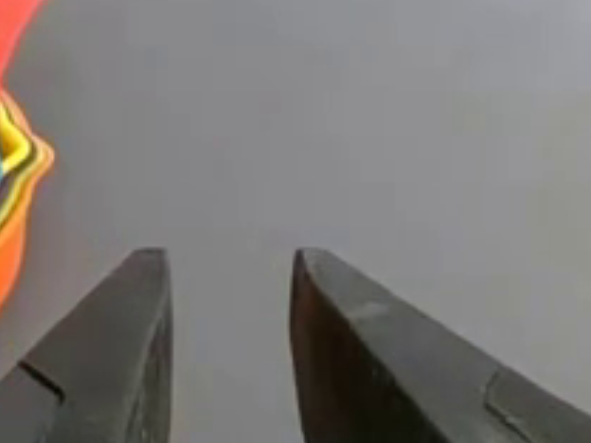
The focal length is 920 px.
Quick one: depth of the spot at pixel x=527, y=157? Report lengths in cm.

37.6 cm.

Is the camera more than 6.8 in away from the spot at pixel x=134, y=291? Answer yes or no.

No.

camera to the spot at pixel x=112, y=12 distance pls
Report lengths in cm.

37.0 cm.

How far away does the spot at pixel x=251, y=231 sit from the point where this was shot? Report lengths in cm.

32.7 cm.

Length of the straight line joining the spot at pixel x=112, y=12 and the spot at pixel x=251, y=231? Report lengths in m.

0.114 m.

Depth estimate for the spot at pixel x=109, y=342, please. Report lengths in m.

0.081 m.

